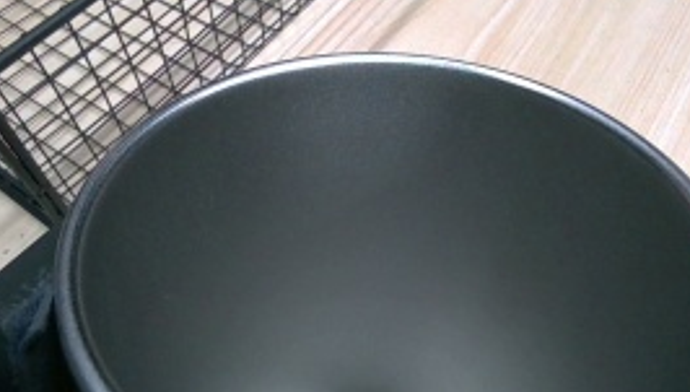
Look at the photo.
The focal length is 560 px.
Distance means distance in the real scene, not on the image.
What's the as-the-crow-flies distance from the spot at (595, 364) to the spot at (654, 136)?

Close to 17.4 centimeters.

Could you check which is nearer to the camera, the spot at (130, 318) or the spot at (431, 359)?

The spot at (130, 318) is closest.

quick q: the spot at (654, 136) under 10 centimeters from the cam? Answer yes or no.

No.

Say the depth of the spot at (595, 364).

Close to 8.9 centimeters.

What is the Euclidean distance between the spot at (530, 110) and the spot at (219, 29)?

They're about 19.2 centimeters apart.

